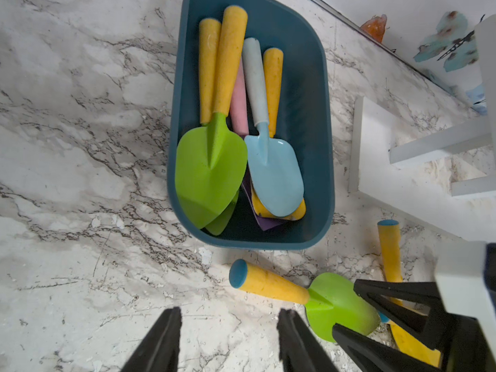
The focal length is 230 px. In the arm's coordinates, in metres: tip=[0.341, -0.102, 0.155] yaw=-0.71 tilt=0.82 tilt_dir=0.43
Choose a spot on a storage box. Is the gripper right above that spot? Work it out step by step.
Storage box: at (299, 67)
Where the gripper would land: (168, 282)
Offset right in the picture ≈ 0.140 m
Offset up in the picture ≈ 0.239 m
Picture right, in the arm's axes = (cos(yaw), sin(yaw)) = (cos(-0.71), sin(-0.71)) = (0.758, -0.652)
Picture up, in the arm's axes = (-sin(yaw), cos(yaw)) = (0.652, 0.758)
Move = offset right * picture right + offset up * picture up = 0.140 * (0.758, -0.652) + 0.239 * (0.652, 0.758) = (0.262, 0.090) m
Target = tip + move = (0.341, -0.102) + (0.262, 0.090) = (0.603, -0.012) m
Distance to move = sqrt(0.262^2 + 0.090^2) = 0.277 m
Lined up (within 0.02 m)? 0.277 >= 0.02, so no
